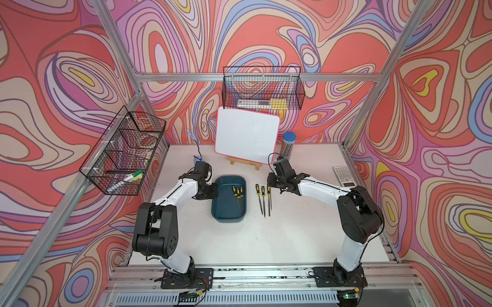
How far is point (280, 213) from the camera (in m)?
0.94
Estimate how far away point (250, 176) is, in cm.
105.4
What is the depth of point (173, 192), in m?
0.56
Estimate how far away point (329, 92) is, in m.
1.00
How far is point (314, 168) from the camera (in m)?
1.11
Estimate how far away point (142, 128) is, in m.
1.00
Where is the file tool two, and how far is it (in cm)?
(263, 189), 99.8 cm
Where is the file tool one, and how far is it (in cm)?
(258, 193), 99.0 cm
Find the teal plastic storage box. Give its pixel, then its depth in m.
(226, 207), 0.922 m
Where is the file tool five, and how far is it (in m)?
(241, 188), 1.001 m
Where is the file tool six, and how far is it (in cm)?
(235, 194), 98.2 cm
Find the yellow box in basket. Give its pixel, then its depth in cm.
(275, 105), 84.4 cm
